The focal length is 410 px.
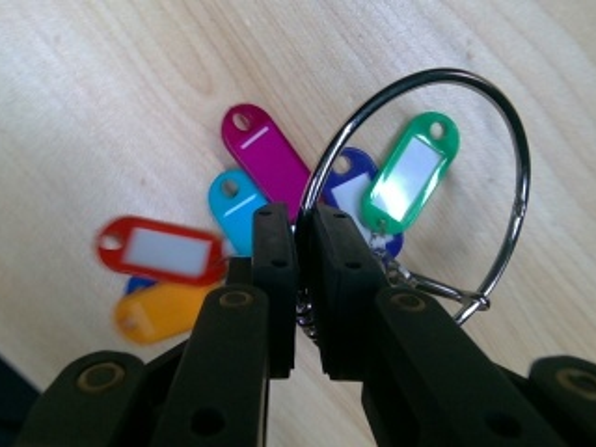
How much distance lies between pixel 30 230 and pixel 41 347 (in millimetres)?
50

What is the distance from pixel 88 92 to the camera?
136mm

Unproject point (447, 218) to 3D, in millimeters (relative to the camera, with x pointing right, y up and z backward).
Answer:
(58, 2, -162)

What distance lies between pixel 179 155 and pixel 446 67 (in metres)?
0.100

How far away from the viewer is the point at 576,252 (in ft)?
0.565

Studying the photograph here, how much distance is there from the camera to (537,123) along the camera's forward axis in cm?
15.7

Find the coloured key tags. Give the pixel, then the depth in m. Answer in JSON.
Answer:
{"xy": [269, 153], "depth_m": 0.141}

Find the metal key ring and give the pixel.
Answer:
(513,187)

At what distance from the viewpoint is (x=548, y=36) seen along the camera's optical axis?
14.9cm

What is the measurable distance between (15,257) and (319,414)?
14.1 cm

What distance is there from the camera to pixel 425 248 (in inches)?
6.47

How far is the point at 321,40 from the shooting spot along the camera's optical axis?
0.141 meters

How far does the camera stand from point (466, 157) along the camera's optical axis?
157 mm

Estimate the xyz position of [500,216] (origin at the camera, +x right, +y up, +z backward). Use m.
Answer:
(0.078, 0.003, -0.164)

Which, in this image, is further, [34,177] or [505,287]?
[505,287]

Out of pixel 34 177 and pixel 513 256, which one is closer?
pixel 34 177

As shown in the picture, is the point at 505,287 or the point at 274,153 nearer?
the point at 274,153

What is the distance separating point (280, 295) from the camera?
8.0 cm

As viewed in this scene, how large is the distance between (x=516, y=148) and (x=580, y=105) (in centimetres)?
3.0
